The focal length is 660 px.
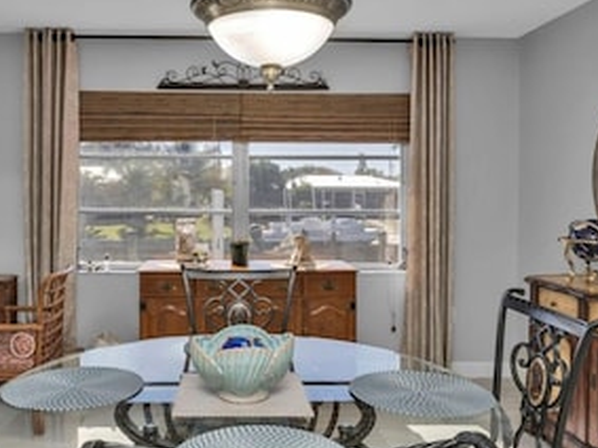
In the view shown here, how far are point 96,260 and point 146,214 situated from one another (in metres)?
0.52

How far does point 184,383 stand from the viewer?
2.01 metres

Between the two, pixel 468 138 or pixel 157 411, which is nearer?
pixel 157 411

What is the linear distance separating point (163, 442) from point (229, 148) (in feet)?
11.3

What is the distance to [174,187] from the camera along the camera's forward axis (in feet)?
16.1

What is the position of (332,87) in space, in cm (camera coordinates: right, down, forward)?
(24, -101, 490)

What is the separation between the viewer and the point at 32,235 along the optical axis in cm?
452

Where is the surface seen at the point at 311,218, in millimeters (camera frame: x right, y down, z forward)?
(84, -39, 5043)

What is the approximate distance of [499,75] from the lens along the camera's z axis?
16.5ft

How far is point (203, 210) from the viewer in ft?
16.2

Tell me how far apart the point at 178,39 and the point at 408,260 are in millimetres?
2341

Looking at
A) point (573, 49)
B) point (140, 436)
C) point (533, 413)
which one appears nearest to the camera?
point (140, 436)

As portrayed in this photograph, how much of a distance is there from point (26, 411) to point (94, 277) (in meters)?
3.00

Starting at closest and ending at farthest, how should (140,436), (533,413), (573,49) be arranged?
(140,436), (533,413), (573,49)

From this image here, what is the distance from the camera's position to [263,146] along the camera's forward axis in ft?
16.3

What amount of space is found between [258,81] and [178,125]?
670mm

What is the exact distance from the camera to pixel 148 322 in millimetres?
4355

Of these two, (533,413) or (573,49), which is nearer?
(533,413)

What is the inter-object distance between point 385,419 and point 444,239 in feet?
10.2

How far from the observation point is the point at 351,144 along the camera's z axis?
4.99 meters

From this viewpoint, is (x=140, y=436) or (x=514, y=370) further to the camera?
(x=514, y=370)

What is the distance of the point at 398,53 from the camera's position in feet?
16.2

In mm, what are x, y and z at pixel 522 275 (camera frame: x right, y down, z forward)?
(1634, 384, 4957)
